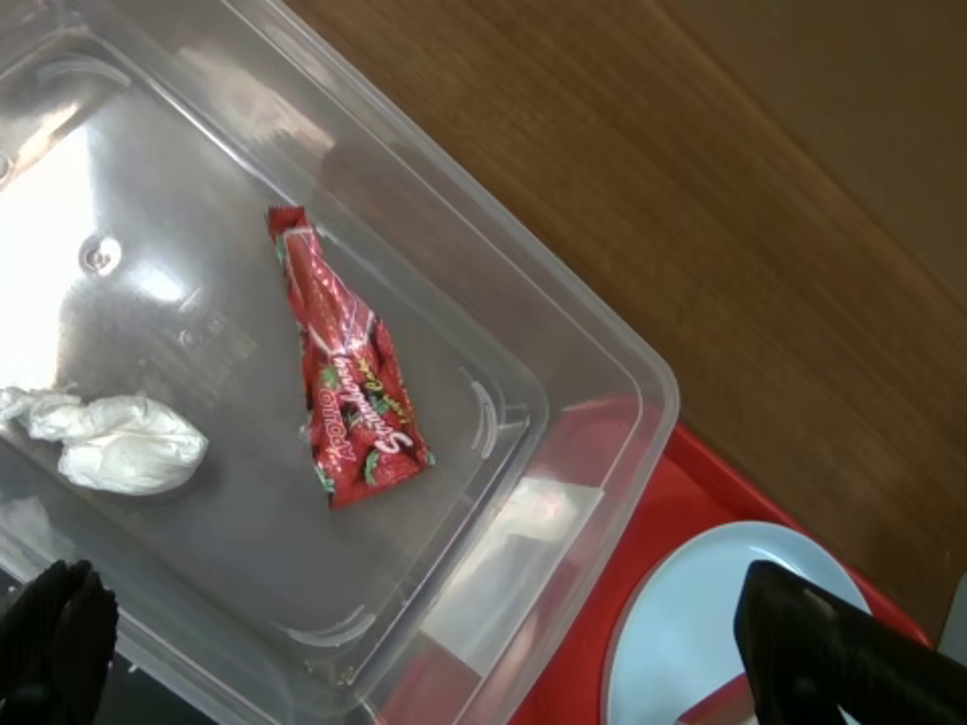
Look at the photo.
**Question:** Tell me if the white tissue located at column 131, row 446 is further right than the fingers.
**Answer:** no

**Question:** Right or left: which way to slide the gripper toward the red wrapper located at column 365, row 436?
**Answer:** The answer is left.

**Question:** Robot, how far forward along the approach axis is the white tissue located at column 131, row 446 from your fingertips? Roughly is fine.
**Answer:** 14 cm.

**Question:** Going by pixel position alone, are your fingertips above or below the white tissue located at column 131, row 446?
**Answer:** The fingertips appear below the white tissue located at column 131, row 446 in the picture.

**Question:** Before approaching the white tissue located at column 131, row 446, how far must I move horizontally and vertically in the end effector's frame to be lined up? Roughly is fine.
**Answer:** Move 11 cm left and 6 cm down.

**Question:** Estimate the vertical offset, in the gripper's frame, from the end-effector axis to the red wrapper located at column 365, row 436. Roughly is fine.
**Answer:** Move the gripper 9 cm down.

